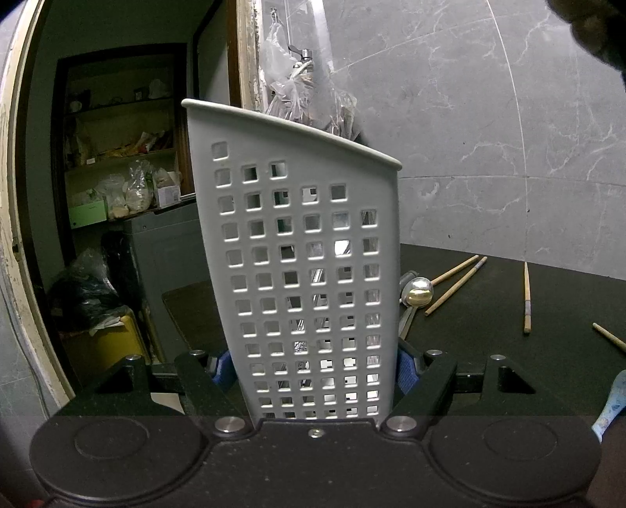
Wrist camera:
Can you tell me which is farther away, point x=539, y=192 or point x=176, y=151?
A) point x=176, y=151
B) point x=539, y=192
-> A
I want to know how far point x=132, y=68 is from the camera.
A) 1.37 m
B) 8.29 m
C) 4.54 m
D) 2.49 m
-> A
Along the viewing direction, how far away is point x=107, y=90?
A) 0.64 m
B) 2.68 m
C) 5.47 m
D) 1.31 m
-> D
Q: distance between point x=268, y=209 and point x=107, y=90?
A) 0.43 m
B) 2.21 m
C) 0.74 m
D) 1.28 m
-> B
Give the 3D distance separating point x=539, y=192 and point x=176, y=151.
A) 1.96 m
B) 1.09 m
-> A
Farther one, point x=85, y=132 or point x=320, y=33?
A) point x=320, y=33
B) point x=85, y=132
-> B
